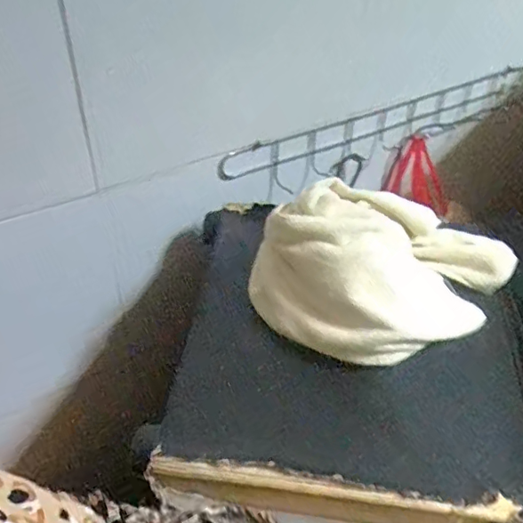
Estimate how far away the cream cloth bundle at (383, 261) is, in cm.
44.5
